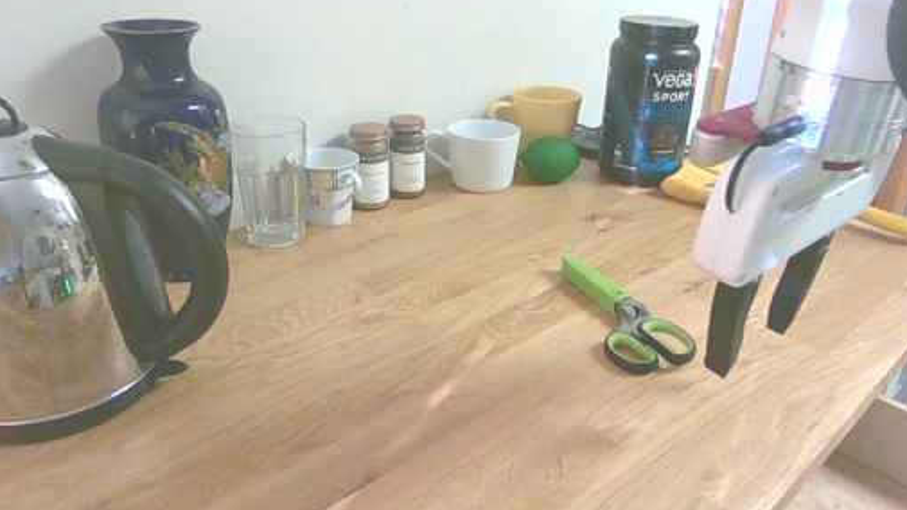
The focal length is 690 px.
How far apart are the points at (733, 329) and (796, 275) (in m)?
0.09
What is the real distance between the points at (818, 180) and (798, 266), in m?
0.11
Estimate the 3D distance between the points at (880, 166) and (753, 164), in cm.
17.5
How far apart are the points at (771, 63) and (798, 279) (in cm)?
18.6
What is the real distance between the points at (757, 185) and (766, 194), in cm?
0.7
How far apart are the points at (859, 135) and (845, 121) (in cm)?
1.3
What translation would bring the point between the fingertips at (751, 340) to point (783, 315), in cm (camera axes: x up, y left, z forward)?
1.8, -3.3, 1.7
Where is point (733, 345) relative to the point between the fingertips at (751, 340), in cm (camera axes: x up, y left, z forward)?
0.3, 3.1, -4.8
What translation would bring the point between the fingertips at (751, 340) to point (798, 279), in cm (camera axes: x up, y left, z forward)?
4.8, -3.6, -0.1
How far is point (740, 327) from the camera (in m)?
0.48
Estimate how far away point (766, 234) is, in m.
0.42
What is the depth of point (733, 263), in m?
0.41
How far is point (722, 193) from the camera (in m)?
0.41
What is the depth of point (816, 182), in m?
0.44
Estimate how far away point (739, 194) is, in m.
0.40
